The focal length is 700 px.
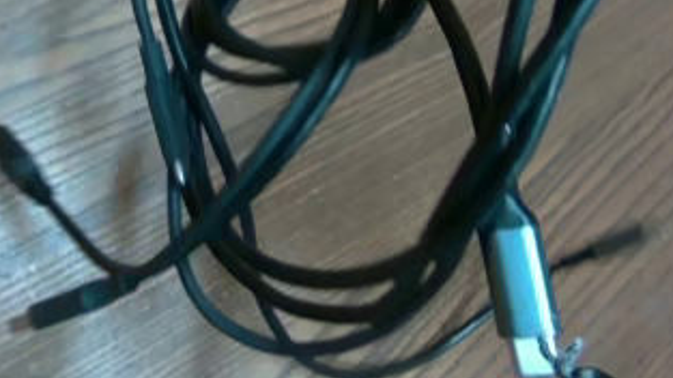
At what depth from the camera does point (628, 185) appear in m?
0.406

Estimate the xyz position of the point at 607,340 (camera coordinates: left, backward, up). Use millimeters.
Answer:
(-132, -378, -75)

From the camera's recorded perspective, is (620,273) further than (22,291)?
Yes

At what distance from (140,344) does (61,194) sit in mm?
70

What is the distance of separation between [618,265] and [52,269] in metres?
0.285

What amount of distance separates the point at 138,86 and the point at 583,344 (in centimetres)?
25.0

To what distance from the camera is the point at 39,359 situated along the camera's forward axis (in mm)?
262

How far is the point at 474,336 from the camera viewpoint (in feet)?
1.136

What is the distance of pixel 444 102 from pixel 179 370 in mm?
187

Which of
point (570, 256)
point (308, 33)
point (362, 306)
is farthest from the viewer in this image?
point (570, 256)

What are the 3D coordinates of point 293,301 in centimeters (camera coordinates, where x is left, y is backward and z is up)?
(2.0, -30.5, -4.8)

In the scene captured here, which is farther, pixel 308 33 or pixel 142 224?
pixel 308 33

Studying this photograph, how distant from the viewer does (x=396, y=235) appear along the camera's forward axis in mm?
340

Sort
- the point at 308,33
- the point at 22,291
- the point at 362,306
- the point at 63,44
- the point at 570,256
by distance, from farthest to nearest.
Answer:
the point at 570,256 → the point at 308,33 → the point at 362,306 → the point at 63,44 → the point at 22,291

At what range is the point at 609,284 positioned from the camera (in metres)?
0.386

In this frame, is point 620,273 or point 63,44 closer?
point 63,44

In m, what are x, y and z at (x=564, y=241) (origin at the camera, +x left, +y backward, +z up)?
(-0.113, -0.380, -0.026)

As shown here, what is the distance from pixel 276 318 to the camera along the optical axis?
30.6 cm

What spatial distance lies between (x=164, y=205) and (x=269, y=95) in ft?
0.241

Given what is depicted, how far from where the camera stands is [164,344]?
0.284m

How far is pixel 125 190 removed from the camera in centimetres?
28.9

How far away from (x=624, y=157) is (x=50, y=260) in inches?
12.08

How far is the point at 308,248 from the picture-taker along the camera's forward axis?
0.319 metres
